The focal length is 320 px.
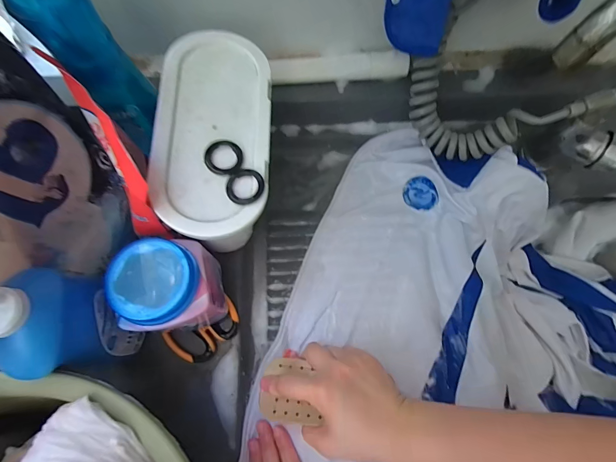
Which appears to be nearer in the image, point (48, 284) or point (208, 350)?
point (48, 284)

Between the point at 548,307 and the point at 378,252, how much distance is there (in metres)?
0.349

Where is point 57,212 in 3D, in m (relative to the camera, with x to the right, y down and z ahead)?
(-0.244, -0.018, 0.312)

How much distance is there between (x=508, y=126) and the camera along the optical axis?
37.9cm

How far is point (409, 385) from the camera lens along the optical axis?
0.389 metres

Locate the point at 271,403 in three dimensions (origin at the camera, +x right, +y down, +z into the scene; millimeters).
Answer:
(-39, 183, 340)

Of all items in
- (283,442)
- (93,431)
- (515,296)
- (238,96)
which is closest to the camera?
(93,431)

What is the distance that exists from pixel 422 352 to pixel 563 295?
39.3cm

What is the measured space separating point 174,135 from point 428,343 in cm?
37.5

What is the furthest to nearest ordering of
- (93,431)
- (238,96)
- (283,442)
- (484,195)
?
(484,195) > (283,442) > (238,96) > (93,431)

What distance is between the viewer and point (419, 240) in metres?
0.448

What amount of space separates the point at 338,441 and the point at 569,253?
23.63 inches

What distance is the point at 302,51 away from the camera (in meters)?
0.428

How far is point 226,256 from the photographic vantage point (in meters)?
0.412

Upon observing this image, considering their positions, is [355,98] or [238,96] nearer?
[238,96]

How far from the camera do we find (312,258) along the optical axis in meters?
0.434

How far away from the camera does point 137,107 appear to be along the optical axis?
0.320 metres

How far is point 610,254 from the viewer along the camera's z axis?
2.077 ft

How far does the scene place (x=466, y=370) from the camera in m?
0.388

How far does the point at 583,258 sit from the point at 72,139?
2.754ft

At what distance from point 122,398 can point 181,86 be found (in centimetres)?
28.0

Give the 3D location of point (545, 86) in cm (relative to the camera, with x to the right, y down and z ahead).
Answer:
(32.4, -19.7, 43.7)

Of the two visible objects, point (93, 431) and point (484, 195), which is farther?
point (484, 195)
